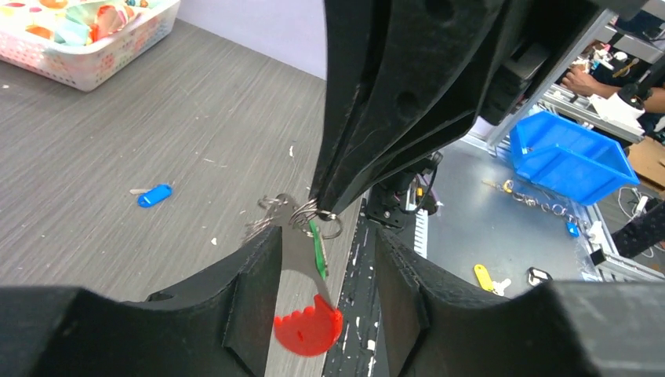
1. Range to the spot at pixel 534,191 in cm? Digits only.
79.1
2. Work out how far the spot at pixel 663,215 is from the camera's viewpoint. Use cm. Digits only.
142.2
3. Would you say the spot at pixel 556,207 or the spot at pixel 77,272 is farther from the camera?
spot at pixel 556,207
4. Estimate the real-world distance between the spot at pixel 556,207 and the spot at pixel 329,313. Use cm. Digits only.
79.6
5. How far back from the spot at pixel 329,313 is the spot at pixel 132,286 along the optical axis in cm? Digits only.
23.0
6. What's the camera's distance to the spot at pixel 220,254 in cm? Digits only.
46.0
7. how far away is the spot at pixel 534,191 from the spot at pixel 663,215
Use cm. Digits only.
112.9
